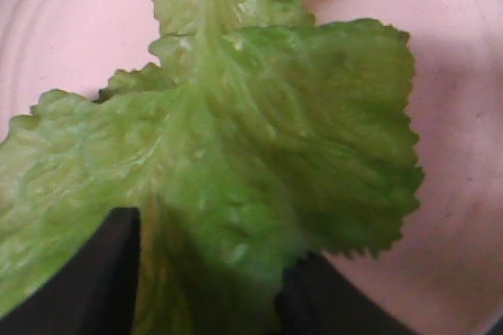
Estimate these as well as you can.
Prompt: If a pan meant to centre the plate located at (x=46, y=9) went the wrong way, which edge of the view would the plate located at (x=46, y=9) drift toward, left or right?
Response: Left.

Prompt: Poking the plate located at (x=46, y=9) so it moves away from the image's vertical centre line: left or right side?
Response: Right.

